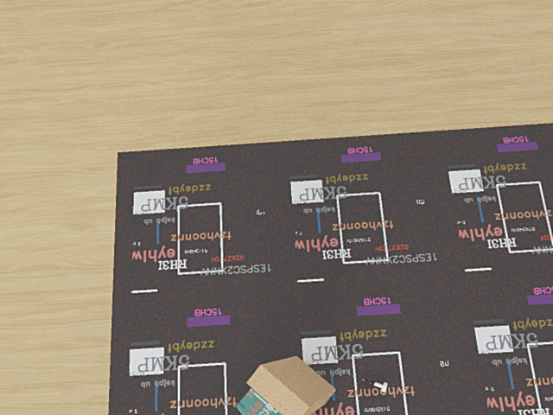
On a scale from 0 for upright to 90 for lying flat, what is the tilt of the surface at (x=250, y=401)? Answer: 90°
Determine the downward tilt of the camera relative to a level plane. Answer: 67°
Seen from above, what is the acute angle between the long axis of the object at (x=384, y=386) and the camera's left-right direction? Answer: 21°
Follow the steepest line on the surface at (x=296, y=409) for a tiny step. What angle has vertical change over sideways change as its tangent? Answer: 17°
